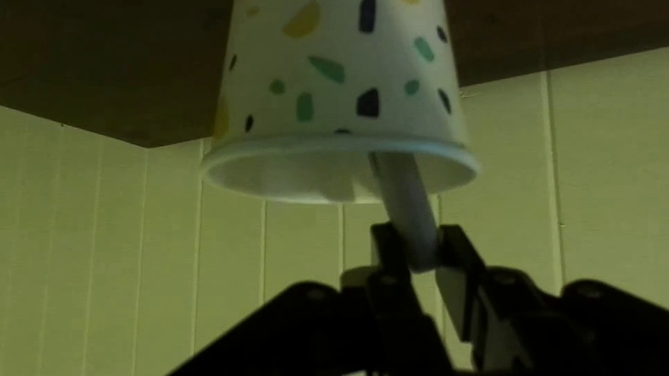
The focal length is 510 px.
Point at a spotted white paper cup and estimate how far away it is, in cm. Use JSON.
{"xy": [334, 46], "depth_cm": 13.8}
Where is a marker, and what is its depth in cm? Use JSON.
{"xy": [404, 201], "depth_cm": 16.1}
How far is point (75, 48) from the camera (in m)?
0.32
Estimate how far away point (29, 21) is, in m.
0.28
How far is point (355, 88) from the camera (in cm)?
13.4
